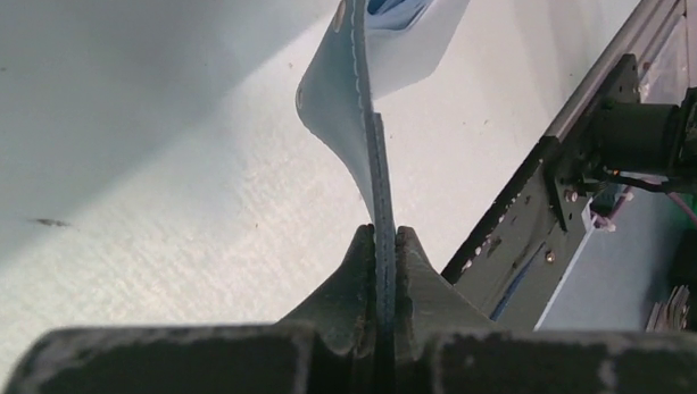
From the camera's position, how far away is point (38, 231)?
0.16m

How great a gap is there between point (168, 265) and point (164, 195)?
0.088ft

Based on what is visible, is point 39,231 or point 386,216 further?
point 39,231

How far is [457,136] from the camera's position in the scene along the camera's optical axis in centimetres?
29.9

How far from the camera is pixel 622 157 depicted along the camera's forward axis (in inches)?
15.71

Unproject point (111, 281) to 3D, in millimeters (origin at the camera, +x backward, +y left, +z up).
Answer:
(-179, 82, -29)

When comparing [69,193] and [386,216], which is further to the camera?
[69,193]

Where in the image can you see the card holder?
(343, 107)

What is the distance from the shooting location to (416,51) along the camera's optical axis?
12.1 cm

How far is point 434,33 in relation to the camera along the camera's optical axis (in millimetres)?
117

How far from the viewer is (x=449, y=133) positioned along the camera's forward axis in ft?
0.96

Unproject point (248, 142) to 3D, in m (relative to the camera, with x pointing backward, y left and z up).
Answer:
(-0.205, 0.040, 0.023)

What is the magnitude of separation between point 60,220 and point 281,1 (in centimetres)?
11.7

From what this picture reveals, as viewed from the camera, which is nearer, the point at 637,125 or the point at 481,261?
the point at 481,261

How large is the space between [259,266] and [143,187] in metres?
0.06

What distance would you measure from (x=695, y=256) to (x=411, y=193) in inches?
24.66

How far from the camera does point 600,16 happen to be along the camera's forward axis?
16.43 inches

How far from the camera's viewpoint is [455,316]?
0.258 ft
